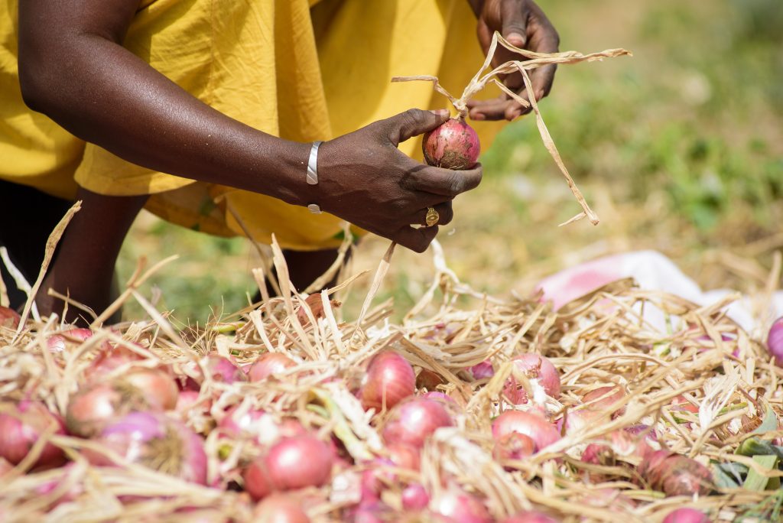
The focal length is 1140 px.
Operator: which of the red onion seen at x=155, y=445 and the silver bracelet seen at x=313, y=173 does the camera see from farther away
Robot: The silver bracelet.
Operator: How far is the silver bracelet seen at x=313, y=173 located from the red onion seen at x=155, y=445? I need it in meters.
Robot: 0.261 m.
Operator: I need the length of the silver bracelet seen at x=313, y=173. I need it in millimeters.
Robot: 57 mm.
